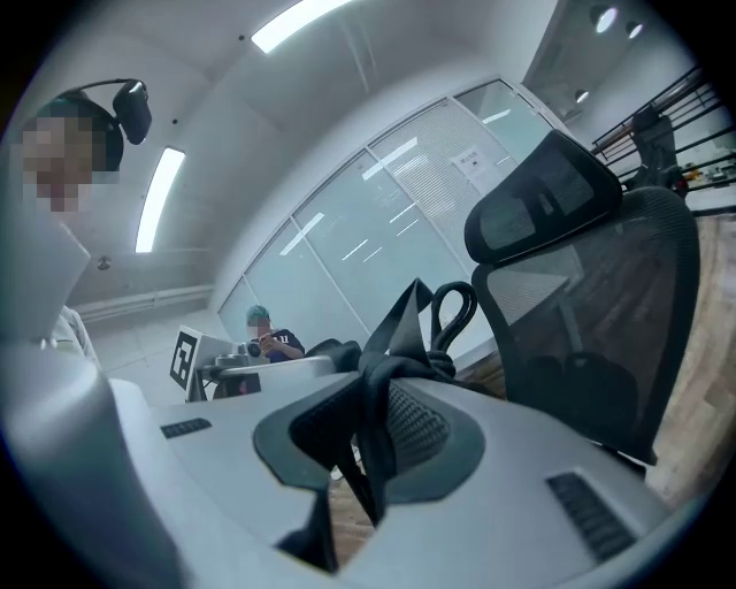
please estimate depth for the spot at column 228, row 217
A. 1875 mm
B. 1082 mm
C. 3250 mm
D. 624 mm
A
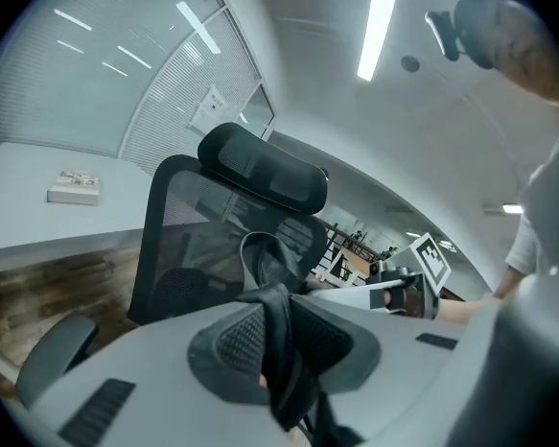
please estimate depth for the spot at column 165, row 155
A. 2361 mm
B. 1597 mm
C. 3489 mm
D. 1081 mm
D
